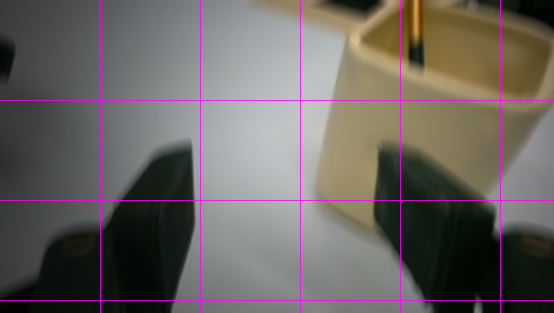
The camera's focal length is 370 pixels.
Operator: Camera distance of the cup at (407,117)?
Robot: Roughly 15.8 cm.
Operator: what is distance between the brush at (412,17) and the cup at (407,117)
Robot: ~6.9 cm
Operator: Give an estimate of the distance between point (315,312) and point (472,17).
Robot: Approximately 17.0 cm.
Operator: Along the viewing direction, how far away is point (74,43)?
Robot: Around 35.8 cm.
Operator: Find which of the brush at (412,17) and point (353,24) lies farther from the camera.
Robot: That's point (353,24).
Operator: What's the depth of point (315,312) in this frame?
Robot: 19.0 cm.
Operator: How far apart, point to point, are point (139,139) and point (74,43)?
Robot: Roughly 17.0 cm in a straight line.
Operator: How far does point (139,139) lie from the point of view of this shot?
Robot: It's 26.8 cm away.
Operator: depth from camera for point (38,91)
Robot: The depth is 30.0 cm.
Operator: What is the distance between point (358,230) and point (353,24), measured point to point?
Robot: Close to 32.6 cm.
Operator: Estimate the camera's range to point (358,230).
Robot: I'd say 22.8 cm.
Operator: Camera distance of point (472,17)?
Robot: Maybe 19.5 cm.
